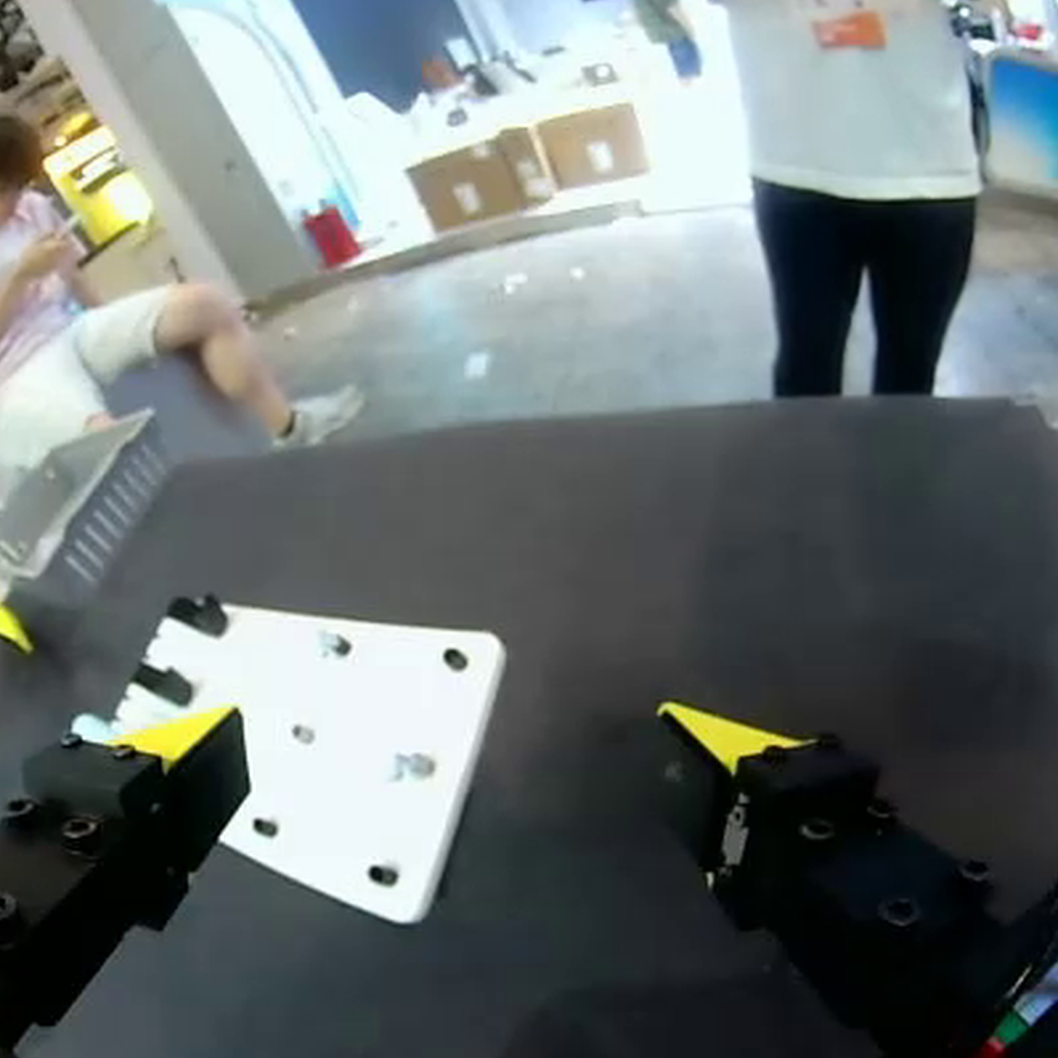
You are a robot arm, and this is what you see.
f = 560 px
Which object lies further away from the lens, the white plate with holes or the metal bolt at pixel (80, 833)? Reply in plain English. The white plate with holes is further away.
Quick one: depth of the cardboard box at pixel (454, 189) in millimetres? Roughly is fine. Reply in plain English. The camera is 2720 millimeters from the cardboard box at pixel (454, 189).
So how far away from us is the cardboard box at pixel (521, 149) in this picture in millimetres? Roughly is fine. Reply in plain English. Depth: 2491 millimeters.
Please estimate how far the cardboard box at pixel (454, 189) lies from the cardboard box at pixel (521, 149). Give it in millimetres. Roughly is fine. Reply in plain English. roughly 440 millimeters
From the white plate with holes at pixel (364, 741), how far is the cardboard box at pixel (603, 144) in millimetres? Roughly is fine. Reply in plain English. About 3139 millimeters, straight-line.
